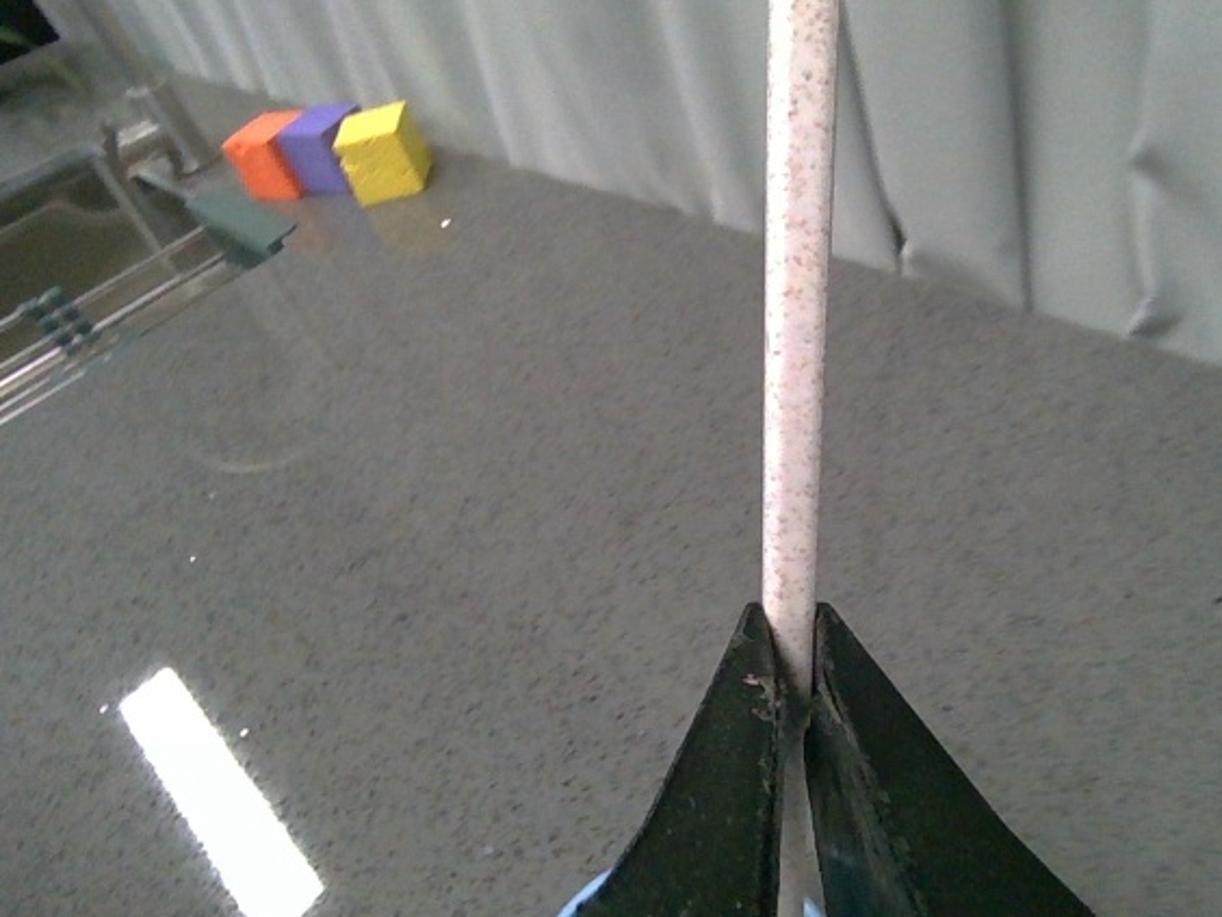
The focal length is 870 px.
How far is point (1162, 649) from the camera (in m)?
0.331
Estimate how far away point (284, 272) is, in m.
0.721
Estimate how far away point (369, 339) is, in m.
0.621
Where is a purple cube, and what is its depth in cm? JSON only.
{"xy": [306, 141], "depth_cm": 77.5}
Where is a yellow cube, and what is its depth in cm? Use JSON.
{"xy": [382, 152], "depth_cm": 74.8}
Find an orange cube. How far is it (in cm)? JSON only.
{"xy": [252, 152], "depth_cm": 80.3}
